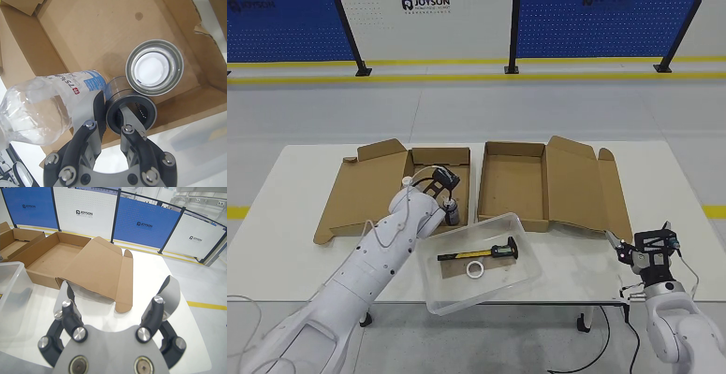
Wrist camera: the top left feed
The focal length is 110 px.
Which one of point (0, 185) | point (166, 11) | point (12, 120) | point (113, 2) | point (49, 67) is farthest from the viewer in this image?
point (0, 185)

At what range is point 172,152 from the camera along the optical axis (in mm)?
194

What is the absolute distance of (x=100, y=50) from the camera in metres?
0.199

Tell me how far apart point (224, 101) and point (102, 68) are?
0.170 meters

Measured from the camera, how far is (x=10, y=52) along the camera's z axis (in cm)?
22.2

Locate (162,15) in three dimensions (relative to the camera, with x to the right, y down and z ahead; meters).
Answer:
(0.066, -0.106, 0.153)

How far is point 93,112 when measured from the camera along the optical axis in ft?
0.340

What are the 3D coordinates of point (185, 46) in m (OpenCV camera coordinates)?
(0.096, -0.063, 0.153)

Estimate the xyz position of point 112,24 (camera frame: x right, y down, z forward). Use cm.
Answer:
(-0.2, -11.0, 18.2)

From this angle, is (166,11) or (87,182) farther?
(166,11)

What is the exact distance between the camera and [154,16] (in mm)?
158

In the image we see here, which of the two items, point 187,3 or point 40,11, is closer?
point 187,3

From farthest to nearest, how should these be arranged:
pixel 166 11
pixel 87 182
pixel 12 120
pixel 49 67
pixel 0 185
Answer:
pixel 0 185 → pixel 49 67 → pixel 166 11 → pixel 12 120 → pixel 87 182

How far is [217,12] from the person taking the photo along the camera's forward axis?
123 mm

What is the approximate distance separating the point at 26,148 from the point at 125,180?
1.765 ft

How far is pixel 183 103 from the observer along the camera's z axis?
144mm

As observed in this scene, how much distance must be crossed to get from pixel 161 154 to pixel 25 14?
1.081ft

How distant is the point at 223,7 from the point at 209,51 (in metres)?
0.049

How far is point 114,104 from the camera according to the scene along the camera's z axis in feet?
0.378

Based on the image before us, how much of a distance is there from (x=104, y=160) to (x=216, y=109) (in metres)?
0.250

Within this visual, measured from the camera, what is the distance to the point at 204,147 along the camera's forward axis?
0.172m

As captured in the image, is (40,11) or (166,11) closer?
(166,11)
